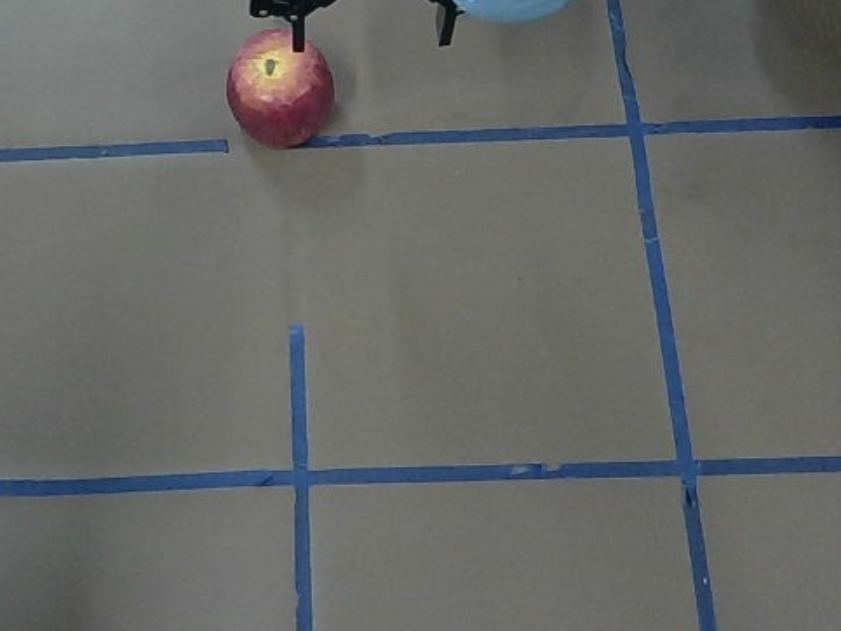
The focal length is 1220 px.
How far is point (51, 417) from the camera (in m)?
0.810
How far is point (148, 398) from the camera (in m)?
0.811
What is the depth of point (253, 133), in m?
0.879
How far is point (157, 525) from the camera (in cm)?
77.6
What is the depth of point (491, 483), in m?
0.777
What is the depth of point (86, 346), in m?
0.830
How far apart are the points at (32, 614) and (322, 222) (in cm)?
32.0
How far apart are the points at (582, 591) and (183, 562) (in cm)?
24.8
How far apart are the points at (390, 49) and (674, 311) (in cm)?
27.4
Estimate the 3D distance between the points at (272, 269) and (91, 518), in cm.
20.4
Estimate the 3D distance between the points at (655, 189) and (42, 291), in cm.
43.5
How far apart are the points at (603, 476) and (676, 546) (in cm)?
5.9
